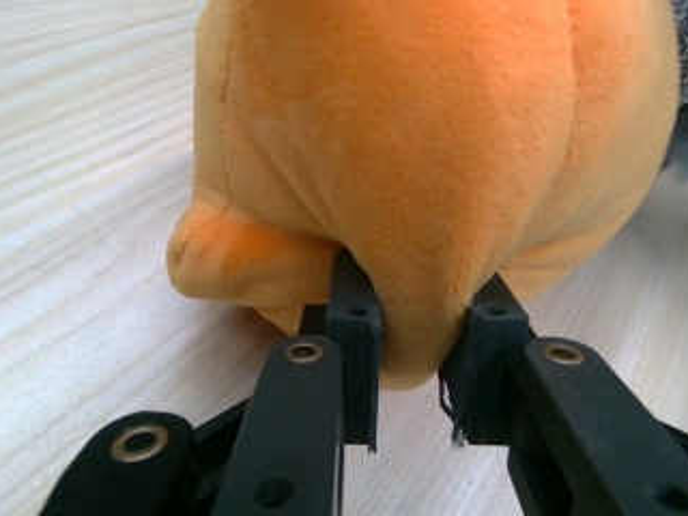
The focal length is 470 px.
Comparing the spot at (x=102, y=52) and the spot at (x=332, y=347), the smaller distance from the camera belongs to the spot at (x=332, y=347).
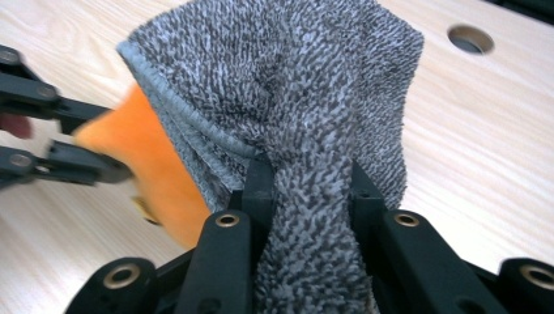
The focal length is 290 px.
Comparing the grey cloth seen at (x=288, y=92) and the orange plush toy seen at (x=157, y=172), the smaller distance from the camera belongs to the grey cloth.
